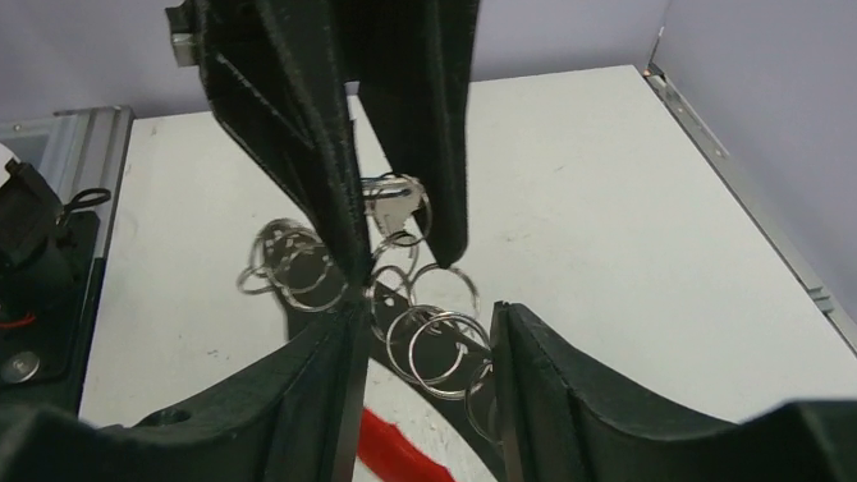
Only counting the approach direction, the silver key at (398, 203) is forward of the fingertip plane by 3 centimeters.
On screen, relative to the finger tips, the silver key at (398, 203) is higher.
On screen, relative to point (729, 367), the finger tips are higher.
